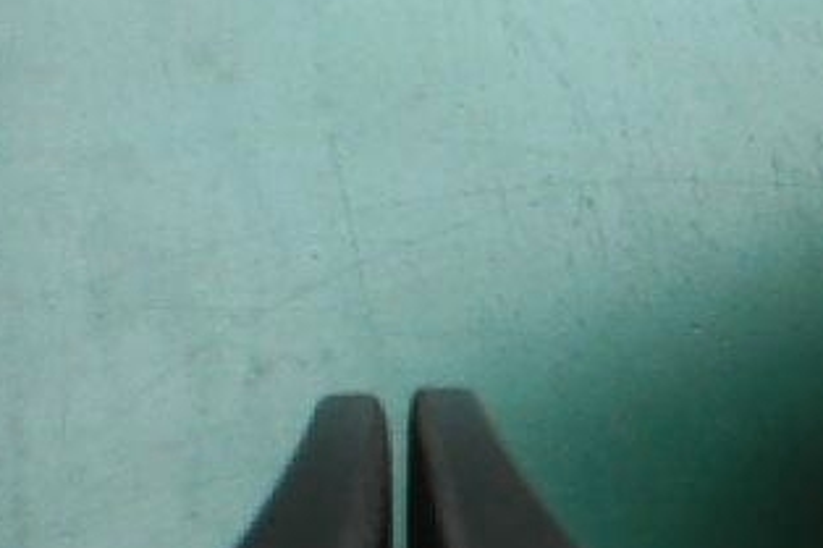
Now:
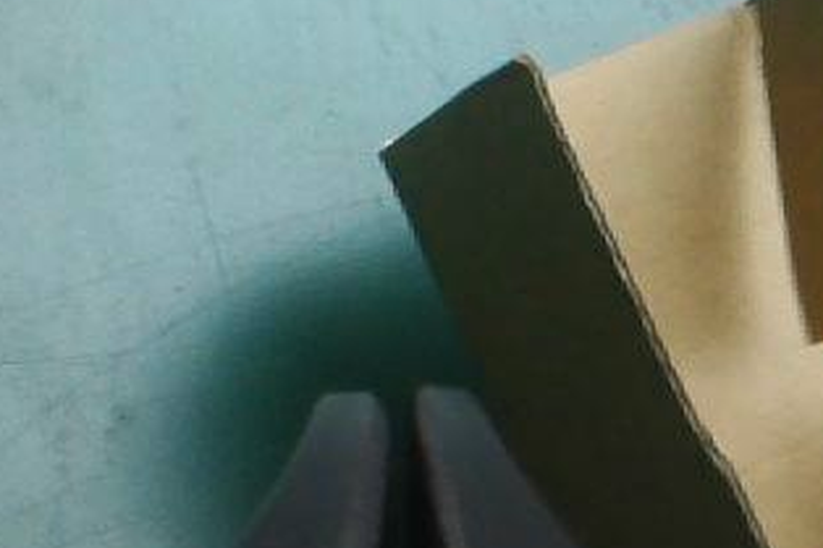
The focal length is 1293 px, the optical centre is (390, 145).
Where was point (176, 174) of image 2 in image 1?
[318, 148]
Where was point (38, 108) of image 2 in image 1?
[196, 74]
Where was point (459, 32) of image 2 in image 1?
[584, 40]
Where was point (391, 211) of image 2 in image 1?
[512, 202]
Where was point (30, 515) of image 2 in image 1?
[172, 451]
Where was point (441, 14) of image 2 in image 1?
[567, 21]
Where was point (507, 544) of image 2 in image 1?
on the gripper
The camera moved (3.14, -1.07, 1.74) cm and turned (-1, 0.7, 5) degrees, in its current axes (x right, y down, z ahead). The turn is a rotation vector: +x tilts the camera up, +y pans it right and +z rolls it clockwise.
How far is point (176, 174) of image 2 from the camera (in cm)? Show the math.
In image 1: (318, 148)
Lens distortion: small
With the camera's turn undone = (318, 148) rotated by (1, -0.7, -5) degrees = (302, 132)
Shift in x = 302 − 176 = 126 px
Pixels from centre = 302 − 390 = -88 px
Depth = (focal length × move right − pixels from centre × move ahead) / shift = (1293 × 3.14 − (-88) × 1.74) / 126 = (4060.02 − (-153.12)) / 126 = 4213.14 / 126 = 33.4 cm
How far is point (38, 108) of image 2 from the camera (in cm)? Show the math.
In image 1: (196, 74)
Lens distortion: small
With the camera's turn undone = (196, 74) rotated by (1, -0.7, -5) degrees = (173, 69)
Shift in x = 173 − 38 = 135 px
Pixels from centre = 173 − 390 = -217 px
Depth = (focal length × move right − pixels from centre × move ahead) / shift = (1293 × 3.14 − (-217) × 1.74) / 135 = (4060.02 − (-377.58)) / 135 = 4437.6 / 135 = 32.9 cm
